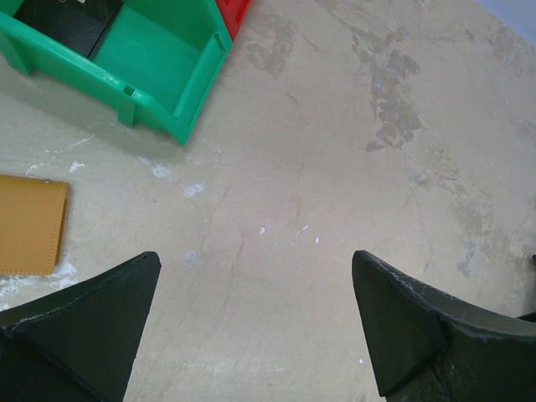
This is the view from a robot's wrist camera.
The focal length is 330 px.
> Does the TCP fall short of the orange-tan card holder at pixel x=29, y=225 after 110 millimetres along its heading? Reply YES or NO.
NO
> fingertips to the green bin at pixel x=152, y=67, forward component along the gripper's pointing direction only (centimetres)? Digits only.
23.7
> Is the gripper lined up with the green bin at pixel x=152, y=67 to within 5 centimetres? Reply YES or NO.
NO
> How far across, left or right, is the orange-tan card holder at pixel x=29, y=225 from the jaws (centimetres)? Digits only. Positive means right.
-18.5
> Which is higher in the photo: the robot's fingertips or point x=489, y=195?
point x=489, y=195
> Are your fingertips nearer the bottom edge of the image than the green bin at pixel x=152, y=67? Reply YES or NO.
YES
